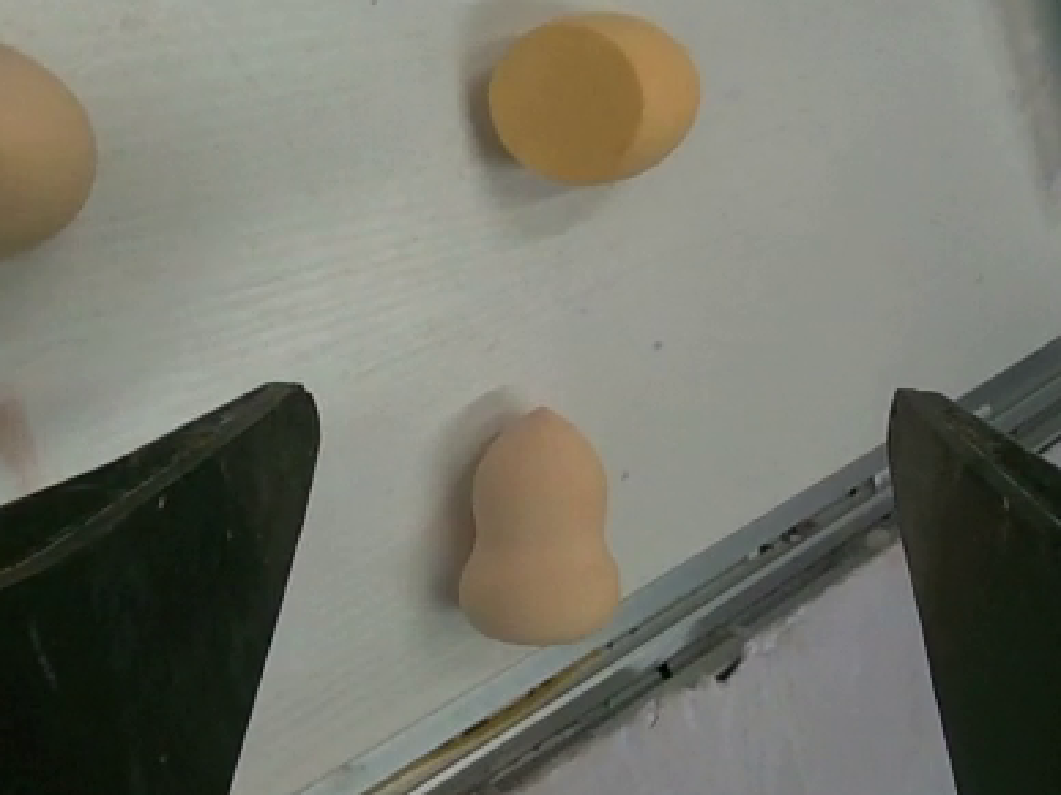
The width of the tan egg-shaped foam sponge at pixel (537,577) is 3.0 centimeters.
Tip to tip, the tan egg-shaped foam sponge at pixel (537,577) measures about 5.5 centimeters.
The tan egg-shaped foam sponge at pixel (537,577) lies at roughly 25.0 centimeters from the camera.
